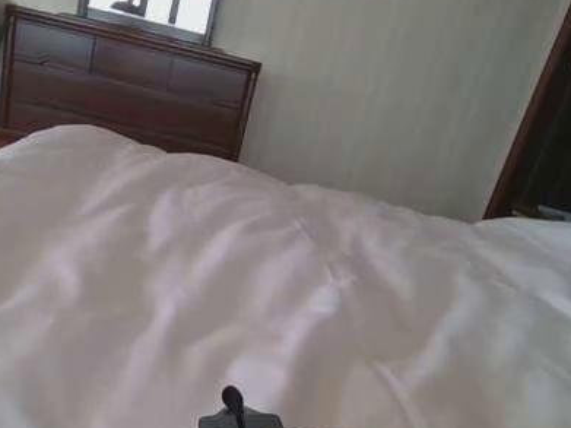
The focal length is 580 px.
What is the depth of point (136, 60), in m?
2.593
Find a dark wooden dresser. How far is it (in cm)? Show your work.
Pixel: (130, 81)
Edge pixels: (4, 67), (250, 110)
Size in pixels = √((250 - 4)² + (110 - 67)²) = 250 px
Real size ≈ 113.5 cm
Depth = focal length · real size / size in pixels = 580 · 113.5 / 250 = 263.3 cm
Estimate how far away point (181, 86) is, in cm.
264.1
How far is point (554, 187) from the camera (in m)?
3.141
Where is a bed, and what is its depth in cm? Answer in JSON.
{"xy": [173, 287], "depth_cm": 54.1}
